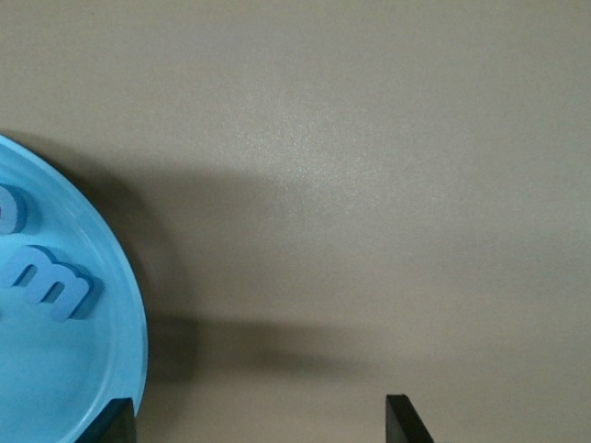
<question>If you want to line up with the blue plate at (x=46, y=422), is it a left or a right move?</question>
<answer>Pretty sure it's left.</answer>
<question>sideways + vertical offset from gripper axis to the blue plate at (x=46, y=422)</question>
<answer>You'd move 10.8 cm to the left and 3.1 cm down.</answer>
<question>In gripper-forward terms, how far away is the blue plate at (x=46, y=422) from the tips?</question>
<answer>Looks like 4.0 cm.</answer>
